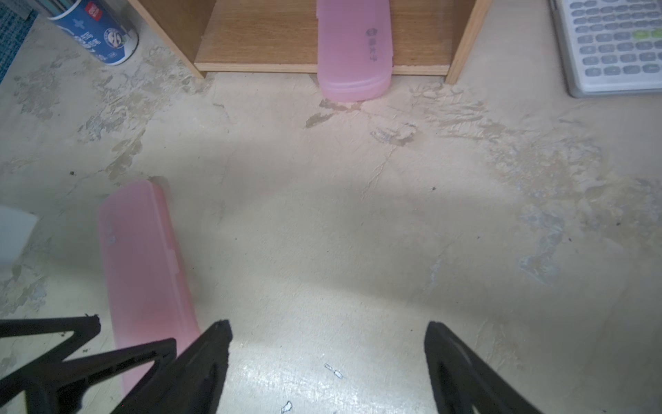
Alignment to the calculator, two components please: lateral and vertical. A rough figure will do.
right 25 cm and up 11 cm

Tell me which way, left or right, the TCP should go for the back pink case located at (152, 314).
left

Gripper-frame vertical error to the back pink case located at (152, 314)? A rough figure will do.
down 10 cm

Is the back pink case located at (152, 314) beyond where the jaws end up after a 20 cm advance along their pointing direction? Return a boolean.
false

